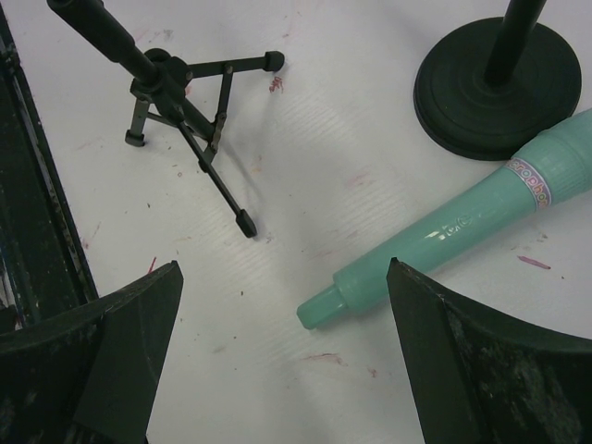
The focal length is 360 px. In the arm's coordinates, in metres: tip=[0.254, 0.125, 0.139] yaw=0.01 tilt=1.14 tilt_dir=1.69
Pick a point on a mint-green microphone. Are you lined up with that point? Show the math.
Mint-green microphone: at (549, 170)
Spot straight below the gripper: (326, 290)
Offset right in the picture ≈ 0.138 m
Offset up in the picture ≈ 0.064 m
Picture right, in the arm's axes = (cos(yaw), sin(yaw)) = (cos(0.01), sin(0.01)) = (1.000, 0.010)
Picture up, in the arm's axes = (-sin(yaw), cos(yaw)) = (-0.010, 1.000)
Move = offset right · picture right + offset up · picture up = 0.138 · (1.000, 0.010) + 0.064 · (-0.010, 1.000) = (0.137, 0.065) m
Target = tip + move = (0.254, 0.125) + (0.137, 0.065) = (0.391, 0.190) m
Distance to move = √(0.137² + 0.065²) = 0.152 m
Lined up (within 0.02 m)? 0.152 ≥ 0.02, so no
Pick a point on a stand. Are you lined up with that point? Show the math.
Stand: at (484, 99)
Spot straight below the gripper: (326, 290)
Offset right in the picture ≈ 0.115 m
Offset up in the picture ≈ 0.129 m
Picture right, in the arm's axes = (cos(yaw), sin(yaw)) = (cos(0.01), sin(0.01)) = (1.000, 0.010)
Picture up, in the arm's axes = (-sin(yaw), cos(yaw)) = (-0.010, 1.000)
Move = offset right · picture right + offset up · picture up = 0.115 · (1.000, 0.010) + 0.129 · (-0.010, 1.000) = (0.114, 0.130) m
Target = tip + move = (0.254, 0.125) + (0.114, 0.130) = (0.368, 0.255) m
Distance to move = √(0.114² + 0.130²) = 0.173 m
Lined up (within 0.02 m)? 0.173 ≥ 0.02, so no
